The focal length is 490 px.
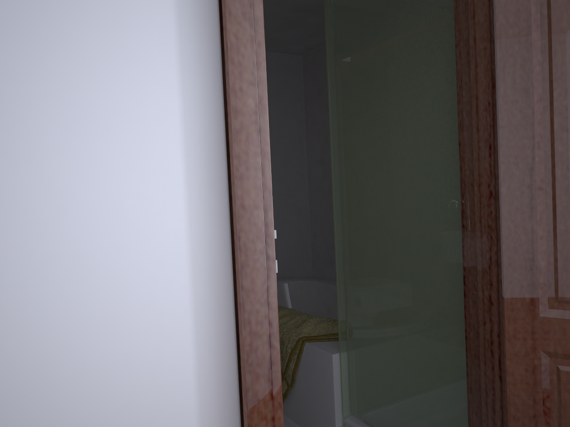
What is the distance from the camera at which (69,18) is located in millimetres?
821

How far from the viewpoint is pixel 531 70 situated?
4.06ft

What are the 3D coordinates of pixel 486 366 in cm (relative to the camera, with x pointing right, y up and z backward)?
(57, -43, -139)

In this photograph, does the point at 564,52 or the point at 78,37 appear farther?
the point at 564,52

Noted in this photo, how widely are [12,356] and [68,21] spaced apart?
0.55 meters

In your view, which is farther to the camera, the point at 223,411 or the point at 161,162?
the point at 223,411

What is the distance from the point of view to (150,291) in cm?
89

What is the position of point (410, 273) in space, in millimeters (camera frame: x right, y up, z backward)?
(461, -220, -1811)

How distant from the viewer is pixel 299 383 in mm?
2444

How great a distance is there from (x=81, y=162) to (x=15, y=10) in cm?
25

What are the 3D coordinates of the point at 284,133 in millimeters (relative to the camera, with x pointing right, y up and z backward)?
(-7, 664, -4075)

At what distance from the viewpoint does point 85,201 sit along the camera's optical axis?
84cm

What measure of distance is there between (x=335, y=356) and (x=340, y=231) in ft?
1.82

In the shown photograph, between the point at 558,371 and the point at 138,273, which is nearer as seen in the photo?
the point at 138,273

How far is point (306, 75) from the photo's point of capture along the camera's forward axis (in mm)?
4112

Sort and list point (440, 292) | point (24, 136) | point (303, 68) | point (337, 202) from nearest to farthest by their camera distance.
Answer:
point (24, 136) < point (440, 292) < point (337, 202) < point (303, 68)

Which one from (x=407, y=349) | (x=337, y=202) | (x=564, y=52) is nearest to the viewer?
(x=564, y=52)

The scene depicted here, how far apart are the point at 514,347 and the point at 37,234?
3.83 ft

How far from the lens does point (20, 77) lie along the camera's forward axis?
0.79m

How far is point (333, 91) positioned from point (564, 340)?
52.4 inches

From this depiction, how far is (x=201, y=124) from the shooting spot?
3.08ft

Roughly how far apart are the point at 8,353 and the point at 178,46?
0.60m

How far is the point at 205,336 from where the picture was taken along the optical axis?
3.10 ft
